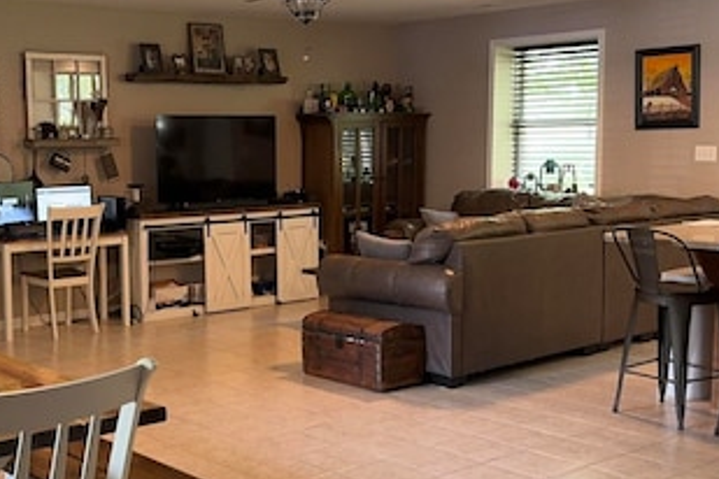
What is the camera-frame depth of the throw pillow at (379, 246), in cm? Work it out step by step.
Edges: (353, 242), (410, 252)
Physical size across the line of sight ≈ 32.0 cm
Size in pixels = √((410 - 353)² + (252 - 242)²) = 58 px
Focal length ≈ 1060 px
Distance from the camera = focal length · physical size / size in pixels = 1060 · 32.0 / 58 = 584.8 cm
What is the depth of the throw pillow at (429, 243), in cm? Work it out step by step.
Edges: (410, 244), (454, 244)
Physical size across the line of sight ≈ 23.1 cm
Size in pixels = 454 - 410 = 44 px
Distance from the camera = focal length · physical size / size in pixels = 1060 · 23.1 / 44 = 556.5 cm
